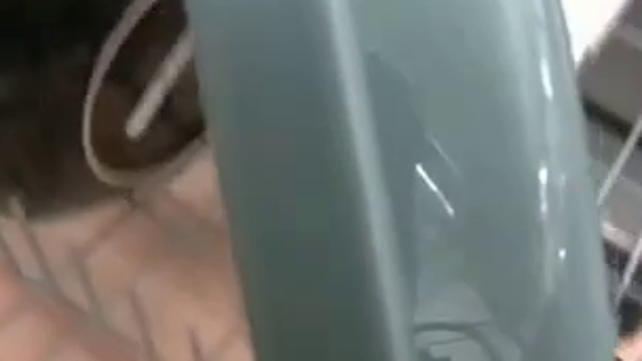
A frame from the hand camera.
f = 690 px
Estimate the distance between the camera and the spot at pixel 537,20.
A) 14 mm
B) 54 mm
C) 28 mm
=> B
How far is the spot at pixel 609,104 from where the picture was taken?
A) 1133 mm
B) 1793 mm
=> B
Checking: how far is the spot at pixel 617,72 from my camera right now?
A) 4741 mm
B) 1176 mm
C) 1871 mm
D) 2979 mm
=> C
Estimate how far from the lens the spot at pixel 79,39 is.
A) 473 mm
B) 816 mm
C) 274 mm
D) 159 mm
=> C
How far away from the viewer does the spot at pixel 89,83 sit?
A) 290 mm
B) 431 mm
=> A
depth from camera for the spot at pixel 159,115
A) 766 mm
B) 355 mm
=> B
